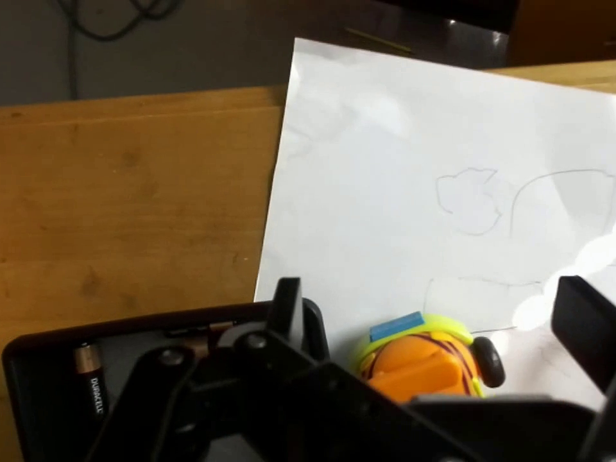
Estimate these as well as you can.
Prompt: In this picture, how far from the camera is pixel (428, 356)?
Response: I'd estimate 24.2 cm.

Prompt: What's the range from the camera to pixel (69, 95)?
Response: 110.0 cm, roughly.

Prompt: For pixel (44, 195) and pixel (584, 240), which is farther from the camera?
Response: Pixel (44, 195) is further away.

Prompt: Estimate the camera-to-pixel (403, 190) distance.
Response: Pixel (403, 190) sits about 27.6 cm away.

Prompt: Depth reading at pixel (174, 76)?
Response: Close to 106.7 cm.

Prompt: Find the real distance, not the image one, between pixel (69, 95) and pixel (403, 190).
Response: Looks like 105.1 cm.

